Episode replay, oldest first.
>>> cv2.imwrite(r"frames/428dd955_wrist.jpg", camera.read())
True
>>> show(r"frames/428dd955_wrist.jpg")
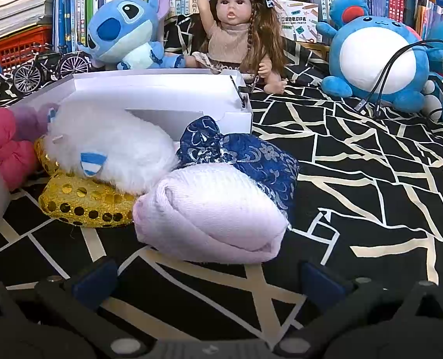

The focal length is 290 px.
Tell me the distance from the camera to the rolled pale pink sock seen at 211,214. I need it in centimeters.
around 13.8 centimetres
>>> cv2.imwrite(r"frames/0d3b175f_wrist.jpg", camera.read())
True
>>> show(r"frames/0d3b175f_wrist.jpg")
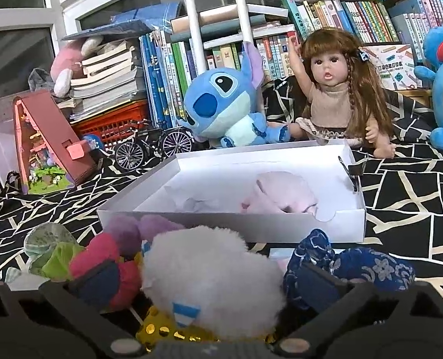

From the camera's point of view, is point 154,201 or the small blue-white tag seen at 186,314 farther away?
point 154,201
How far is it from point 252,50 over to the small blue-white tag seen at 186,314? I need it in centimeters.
around 52.1 centimetres
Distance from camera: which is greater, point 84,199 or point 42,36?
point 42,36
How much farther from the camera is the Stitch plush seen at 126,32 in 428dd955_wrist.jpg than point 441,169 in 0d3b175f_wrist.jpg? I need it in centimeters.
13.1 centimetres
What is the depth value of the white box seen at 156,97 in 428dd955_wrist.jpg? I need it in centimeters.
around 40.9 centimetres
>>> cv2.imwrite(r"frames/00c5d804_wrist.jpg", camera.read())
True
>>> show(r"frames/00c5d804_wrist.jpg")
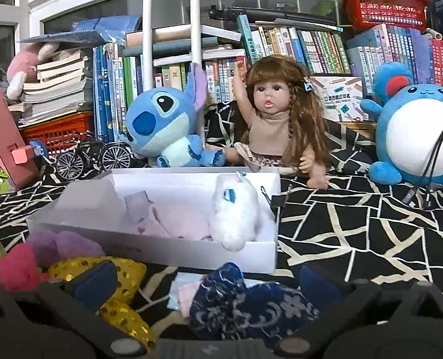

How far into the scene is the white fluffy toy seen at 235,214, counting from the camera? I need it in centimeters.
around 26.5 centimetres
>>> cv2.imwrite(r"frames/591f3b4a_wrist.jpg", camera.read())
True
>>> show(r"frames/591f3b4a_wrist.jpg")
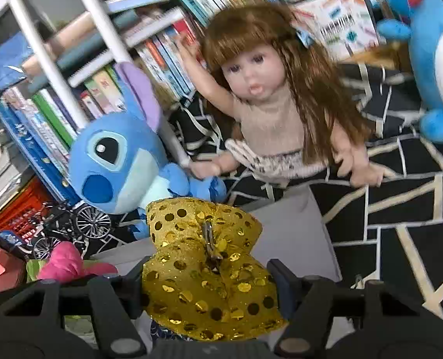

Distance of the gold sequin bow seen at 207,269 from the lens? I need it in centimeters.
around 13.7 centimetres
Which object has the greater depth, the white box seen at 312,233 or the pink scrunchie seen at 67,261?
the white box
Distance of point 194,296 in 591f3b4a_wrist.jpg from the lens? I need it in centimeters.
around 12.1 centimetres
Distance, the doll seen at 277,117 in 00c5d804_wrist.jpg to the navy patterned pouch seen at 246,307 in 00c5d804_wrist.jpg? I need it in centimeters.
around 38.8 centimetres
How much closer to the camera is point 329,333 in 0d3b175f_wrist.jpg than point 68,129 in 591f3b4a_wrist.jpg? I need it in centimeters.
36.9 centimetres
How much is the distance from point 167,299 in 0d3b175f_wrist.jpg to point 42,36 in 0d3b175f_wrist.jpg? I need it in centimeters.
around 104.3 centimetres
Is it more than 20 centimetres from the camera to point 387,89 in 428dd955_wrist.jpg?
yep
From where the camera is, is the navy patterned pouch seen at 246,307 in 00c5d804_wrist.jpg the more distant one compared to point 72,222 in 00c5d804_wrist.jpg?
nope
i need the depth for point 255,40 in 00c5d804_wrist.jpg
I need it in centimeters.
around 60.3 centimetres
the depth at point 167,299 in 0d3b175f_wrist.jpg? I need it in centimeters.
around 14.1 centimetres
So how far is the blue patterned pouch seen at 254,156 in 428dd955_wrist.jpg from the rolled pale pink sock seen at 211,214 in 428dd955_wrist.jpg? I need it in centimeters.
around 7.5 centimetres
